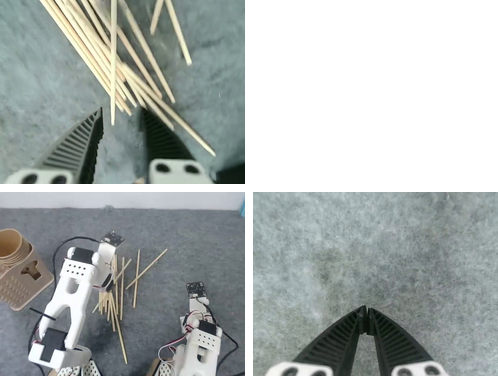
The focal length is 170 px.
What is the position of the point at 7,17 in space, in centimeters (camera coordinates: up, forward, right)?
(6.5, 15.5, -10.0)

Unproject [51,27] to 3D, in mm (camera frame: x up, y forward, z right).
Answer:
(57, 159, -61)

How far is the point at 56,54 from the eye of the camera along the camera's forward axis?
6.76 inches

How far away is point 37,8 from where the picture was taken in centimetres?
15.2

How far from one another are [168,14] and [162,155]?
12.2cm

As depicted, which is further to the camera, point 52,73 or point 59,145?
point 52,73

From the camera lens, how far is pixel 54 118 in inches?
8.37

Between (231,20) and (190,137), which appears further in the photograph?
(190,137)

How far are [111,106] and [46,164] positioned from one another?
12.2 cm

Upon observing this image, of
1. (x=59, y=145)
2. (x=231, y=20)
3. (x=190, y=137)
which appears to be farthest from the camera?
(x=190, y=137)

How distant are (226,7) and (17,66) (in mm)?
204

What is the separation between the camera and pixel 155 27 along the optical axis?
16.0 cm

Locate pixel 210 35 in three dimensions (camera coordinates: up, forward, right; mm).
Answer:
(51, 163, 85)

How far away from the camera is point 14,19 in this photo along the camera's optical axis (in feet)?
0.513

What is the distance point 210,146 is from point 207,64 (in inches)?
5.01

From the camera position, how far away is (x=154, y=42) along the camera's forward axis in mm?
166

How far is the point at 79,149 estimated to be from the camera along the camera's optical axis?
9.0 centimetres

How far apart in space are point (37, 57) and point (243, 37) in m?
0.199

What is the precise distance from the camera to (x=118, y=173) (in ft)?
0.880

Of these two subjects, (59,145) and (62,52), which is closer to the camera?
(59,145)

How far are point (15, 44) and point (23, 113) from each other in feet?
0.274

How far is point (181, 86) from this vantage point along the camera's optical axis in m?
0.191

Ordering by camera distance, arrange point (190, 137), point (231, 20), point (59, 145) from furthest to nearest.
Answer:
point (190, 137)
point (231, 20)
point (59, 145)
